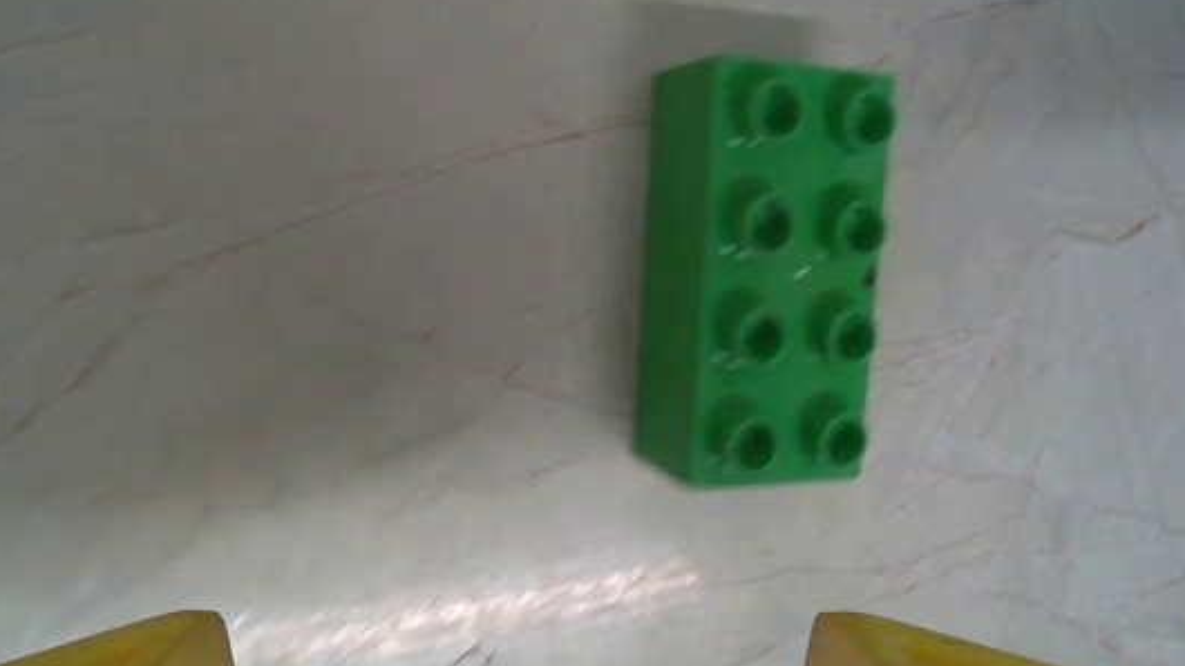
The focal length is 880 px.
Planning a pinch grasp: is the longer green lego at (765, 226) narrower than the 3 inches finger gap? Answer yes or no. Yes.
